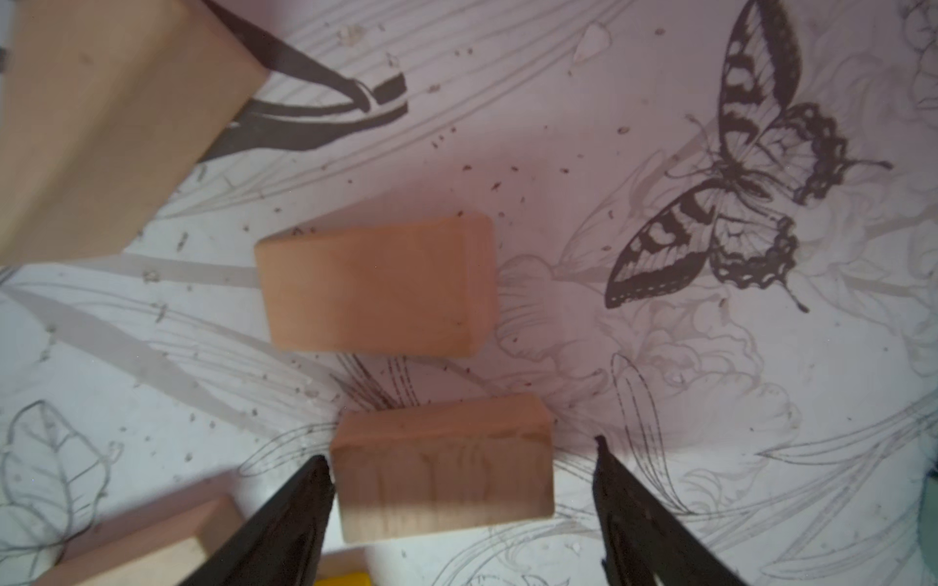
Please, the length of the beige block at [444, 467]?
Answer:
0.059 m or so.
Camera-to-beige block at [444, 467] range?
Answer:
Roughly 0.091 m from the viewpoint.
